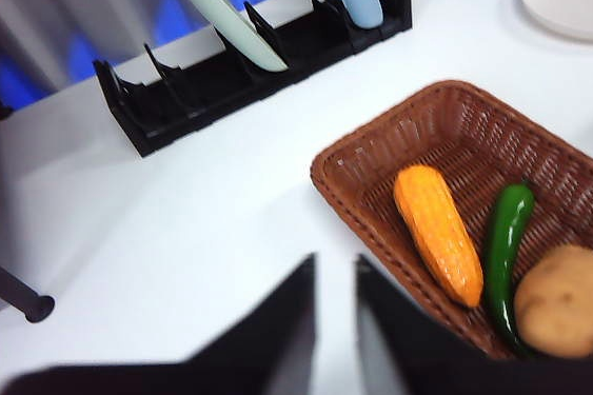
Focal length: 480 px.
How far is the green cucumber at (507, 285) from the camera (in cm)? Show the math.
Real size ≈ 13.4 cm
Endpoints: (506, 342), (510, 184)
Size in the image = √((510 - 506)² + (342 - 184)²) = 158 px
Distance = focal length · real size / size in the image = 480 · 13.4 / 158 = 40.7 cm
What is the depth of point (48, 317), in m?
0.473
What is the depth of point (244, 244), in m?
0.491
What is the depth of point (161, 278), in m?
0.481
